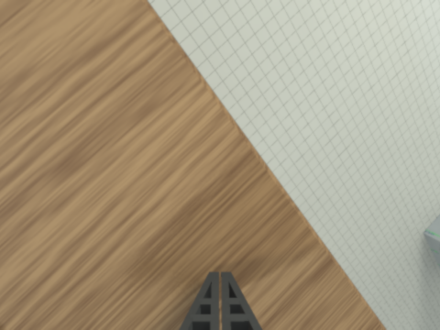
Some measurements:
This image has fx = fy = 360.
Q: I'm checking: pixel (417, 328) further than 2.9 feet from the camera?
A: yes
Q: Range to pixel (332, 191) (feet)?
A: 4.2
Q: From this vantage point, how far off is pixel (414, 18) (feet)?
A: 4.0
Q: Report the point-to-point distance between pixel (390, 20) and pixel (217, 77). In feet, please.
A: 2.1
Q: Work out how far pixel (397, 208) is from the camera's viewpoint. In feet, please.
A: 4.9
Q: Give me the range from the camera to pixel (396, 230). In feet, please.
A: 5.0
